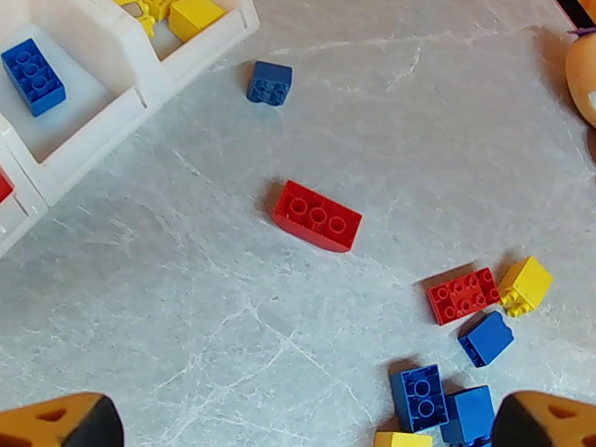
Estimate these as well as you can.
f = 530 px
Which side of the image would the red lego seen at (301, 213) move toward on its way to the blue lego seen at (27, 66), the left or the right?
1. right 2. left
2. left

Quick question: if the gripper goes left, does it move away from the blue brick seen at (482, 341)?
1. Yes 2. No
1. Yes

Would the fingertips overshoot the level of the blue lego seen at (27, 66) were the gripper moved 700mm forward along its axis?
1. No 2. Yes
2. Yes

